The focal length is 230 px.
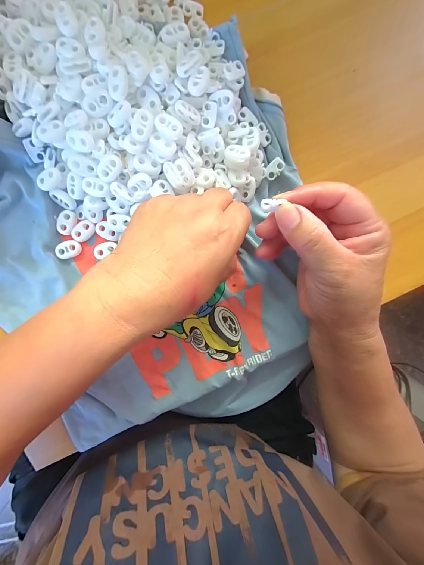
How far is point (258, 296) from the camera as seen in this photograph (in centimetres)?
22.7

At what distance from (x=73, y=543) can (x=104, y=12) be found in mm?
392

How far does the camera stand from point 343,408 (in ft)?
0.755

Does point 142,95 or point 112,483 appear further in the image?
point 112,483

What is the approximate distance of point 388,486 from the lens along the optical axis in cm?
21.1

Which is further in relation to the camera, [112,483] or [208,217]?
[112,483]

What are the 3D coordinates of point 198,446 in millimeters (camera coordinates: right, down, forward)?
(-14, 165, 233)

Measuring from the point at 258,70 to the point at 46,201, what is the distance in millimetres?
227

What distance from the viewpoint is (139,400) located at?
0.752 ft

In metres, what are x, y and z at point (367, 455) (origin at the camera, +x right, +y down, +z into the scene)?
(0.153, 0.170, 0.229)

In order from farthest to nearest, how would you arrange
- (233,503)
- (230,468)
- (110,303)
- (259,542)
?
(230,468), (233,503), (259,542), (110,303)

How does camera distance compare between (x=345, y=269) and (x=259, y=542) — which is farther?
(x=259, y=542)

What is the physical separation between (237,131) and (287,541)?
1.050ft

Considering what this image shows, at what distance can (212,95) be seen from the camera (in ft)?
0.612

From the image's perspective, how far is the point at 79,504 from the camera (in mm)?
187

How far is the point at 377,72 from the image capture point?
22.0 cm

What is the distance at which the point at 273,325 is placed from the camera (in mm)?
228

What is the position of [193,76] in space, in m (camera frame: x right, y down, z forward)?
(-0.014, -0.158, 0.179)

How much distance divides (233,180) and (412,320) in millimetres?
938

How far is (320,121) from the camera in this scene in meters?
0.227

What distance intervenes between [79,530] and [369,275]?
27.2 cm

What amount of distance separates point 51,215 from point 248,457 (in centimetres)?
29.0

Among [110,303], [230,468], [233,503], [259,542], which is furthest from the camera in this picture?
[230,468]
